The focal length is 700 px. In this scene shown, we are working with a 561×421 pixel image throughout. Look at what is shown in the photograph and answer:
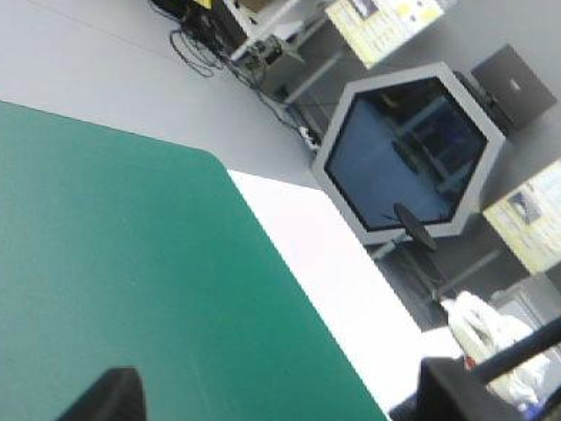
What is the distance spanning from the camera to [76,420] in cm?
9.7

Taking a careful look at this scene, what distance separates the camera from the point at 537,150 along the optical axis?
3535mm

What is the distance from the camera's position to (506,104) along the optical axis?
3.596 metres

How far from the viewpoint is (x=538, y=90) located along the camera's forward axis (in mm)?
3538
